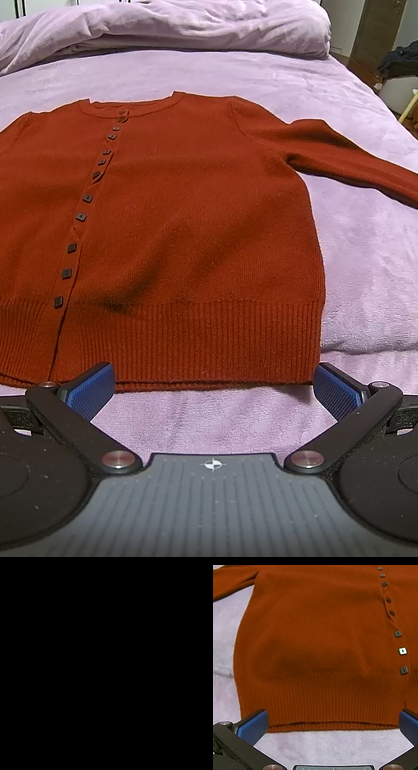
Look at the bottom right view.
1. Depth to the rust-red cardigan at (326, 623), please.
Approximately 291 mm.
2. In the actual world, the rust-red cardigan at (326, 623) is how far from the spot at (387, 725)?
Approximately 164 mm.
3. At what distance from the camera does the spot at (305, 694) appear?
Approximately 252 mm.
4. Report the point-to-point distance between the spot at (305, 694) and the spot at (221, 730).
Approximately 167 mm.
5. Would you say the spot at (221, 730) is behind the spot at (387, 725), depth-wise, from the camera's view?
Nope.
